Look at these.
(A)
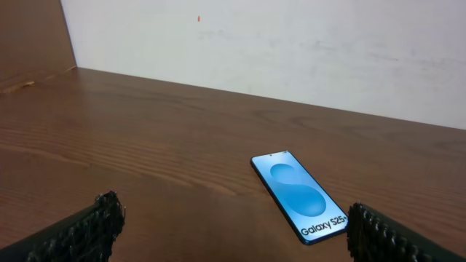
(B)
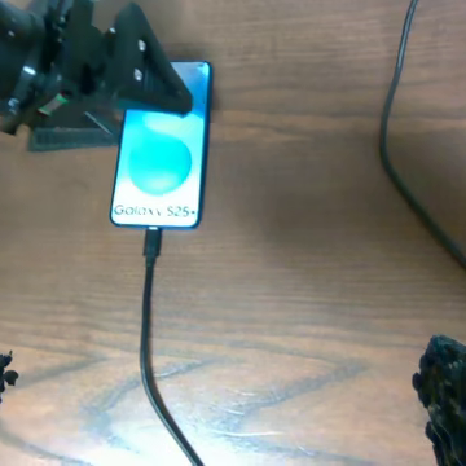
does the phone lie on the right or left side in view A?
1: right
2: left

1

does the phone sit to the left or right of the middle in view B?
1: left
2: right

1

